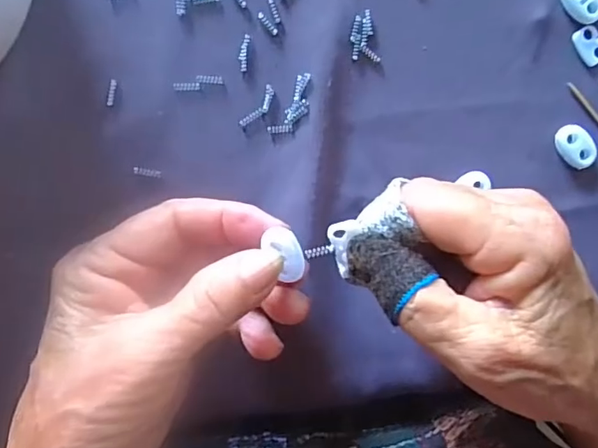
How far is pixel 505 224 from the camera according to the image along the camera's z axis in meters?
0.163

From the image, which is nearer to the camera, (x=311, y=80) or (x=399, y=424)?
(x=311, y=80)

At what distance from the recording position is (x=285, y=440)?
0.264m

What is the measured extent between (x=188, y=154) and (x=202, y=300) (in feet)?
0.269

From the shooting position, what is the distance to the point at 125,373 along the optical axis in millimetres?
175

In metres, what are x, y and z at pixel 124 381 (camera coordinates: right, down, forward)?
(-0.055, 0.049, 0.176)

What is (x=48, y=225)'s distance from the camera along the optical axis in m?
0.242

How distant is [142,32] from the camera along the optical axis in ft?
0.738

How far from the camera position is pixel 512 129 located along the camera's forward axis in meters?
0.233

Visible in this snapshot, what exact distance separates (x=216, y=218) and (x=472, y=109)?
12.8 centimetres

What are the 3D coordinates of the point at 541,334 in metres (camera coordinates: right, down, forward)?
(0.078, 0.035, 0.164)

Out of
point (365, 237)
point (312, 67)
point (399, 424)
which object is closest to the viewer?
point (365, 237)

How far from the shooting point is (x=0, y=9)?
19.1 cm

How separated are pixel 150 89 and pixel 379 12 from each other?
10.9 centimetres

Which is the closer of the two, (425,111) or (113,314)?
(113,314)

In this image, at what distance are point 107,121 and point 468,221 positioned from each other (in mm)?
160

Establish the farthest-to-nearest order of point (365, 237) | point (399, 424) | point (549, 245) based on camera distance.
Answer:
point (399, 424) > point (365, 237) > point (549, 245)

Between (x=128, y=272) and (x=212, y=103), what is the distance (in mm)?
83

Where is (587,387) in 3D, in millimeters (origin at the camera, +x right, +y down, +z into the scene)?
(95, 53, 168)

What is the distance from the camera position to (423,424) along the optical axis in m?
0.268

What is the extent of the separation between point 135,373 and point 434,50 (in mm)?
180

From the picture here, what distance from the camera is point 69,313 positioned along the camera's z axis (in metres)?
0.191
